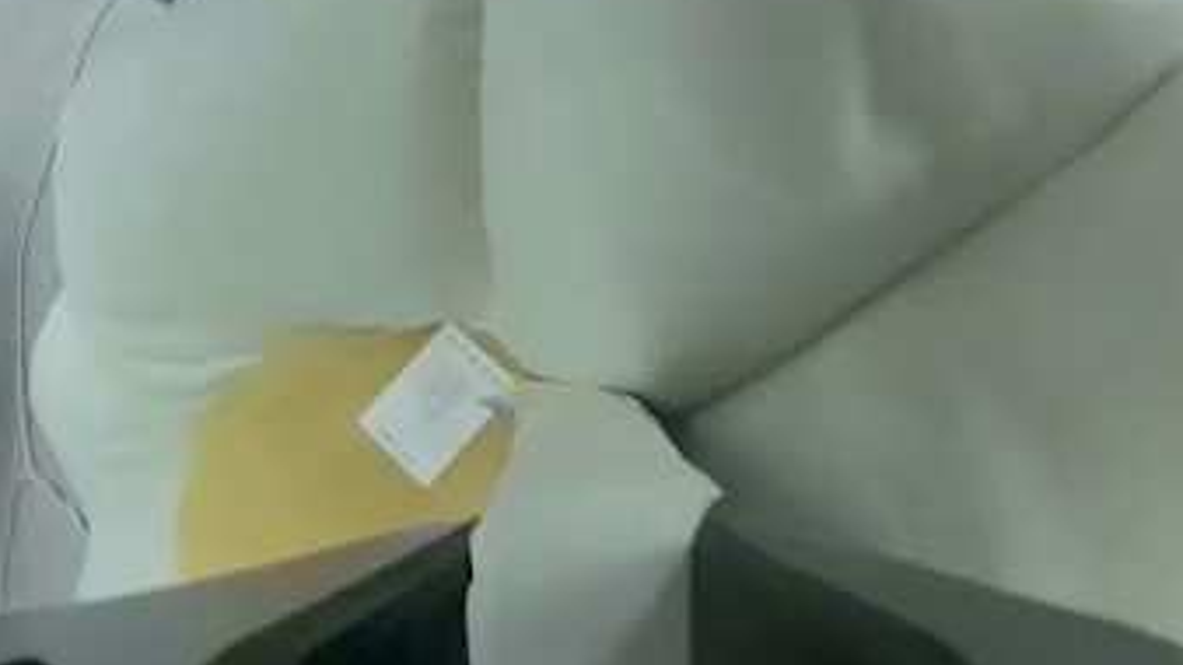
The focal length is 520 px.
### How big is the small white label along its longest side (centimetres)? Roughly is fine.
9 centimeters

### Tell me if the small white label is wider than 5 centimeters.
yep

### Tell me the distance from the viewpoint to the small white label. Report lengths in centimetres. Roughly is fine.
33 centimeters

